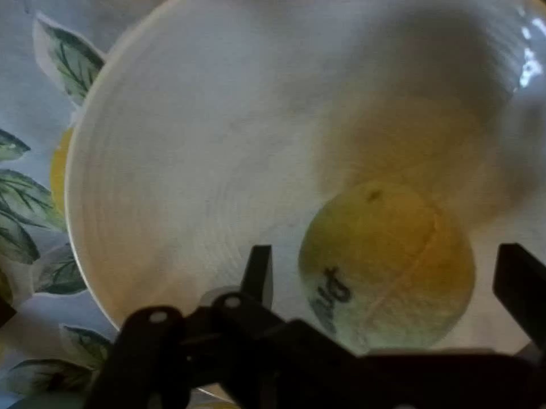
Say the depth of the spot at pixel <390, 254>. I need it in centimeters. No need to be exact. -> In this image, the depth of the spot at pixel <390, 254> is roughly 13 cm.
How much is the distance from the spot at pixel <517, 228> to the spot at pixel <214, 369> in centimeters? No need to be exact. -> The actual distance between the spot at pixel <517, 228> and the spot at pixel <214, 369> is close to 14 cm.
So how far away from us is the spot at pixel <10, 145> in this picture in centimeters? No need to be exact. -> In this image, the depth of the spot at pixel <10, 145> is roughly 18 cm.
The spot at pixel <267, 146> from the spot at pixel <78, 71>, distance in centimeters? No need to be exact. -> distance from the spot at pixel <267, 146> to the spot at pixel <78, 71> is roughly 8 cm
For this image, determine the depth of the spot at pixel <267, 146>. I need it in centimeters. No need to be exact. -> The estimated depth of the spot at pixel <267, 146> from the camera is 17 cm.
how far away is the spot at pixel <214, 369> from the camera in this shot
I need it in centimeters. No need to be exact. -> As far as I can tell, the spot at pixel <214, 369> is 12 cm from the camera.
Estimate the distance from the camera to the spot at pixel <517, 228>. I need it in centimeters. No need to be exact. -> In camera coordinates, the spot at pixel <517, 228> has a depth of 18 cm.
